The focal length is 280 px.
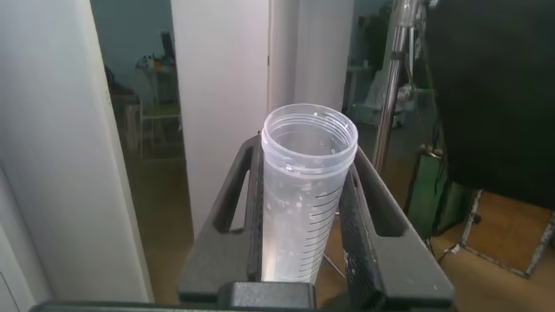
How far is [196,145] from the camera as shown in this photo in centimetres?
125.3

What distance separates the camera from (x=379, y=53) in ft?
11.74

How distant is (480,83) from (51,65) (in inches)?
49.10

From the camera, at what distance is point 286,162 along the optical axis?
0.10 metres

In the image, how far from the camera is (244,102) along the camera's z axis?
1.27 meters

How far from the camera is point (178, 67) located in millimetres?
1093

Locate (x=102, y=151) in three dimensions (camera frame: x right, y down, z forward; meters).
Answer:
(-0.460, -0.021, 0.744)

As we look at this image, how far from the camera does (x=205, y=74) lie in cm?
114.7

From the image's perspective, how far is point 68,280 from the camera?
2.960ft

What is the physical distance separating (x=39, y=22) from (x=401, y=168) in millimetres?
2563

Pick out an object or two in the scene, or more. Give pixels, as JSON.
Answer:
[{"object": "clear test tube", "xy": [306, 195]}]

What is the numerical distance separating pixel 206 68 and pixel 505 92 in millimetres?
1063

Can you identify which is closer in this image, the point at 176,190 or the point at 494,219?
the point at 494,219

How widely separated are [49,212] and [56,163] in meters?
0.16

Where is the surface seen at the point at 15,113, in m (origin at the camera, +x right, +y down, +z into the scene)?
(-0.639, -0.113, 0.683)

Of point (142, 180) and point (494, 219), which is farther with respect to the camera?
point (142, 180)

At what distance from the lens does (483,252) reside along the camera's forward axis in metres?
1.46

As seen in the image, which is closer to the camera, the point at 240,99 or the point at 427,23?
the point at 427,23
